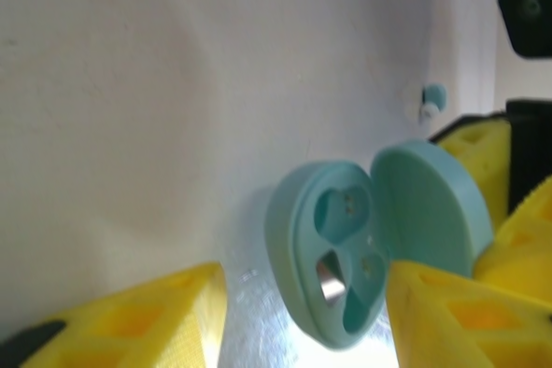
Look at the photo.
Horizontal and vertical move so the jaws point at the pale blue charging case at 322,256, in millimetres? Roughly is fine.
right 5, up 0
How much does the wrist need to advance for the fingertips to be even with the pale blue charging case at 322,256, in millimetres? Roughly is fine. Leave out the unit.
9
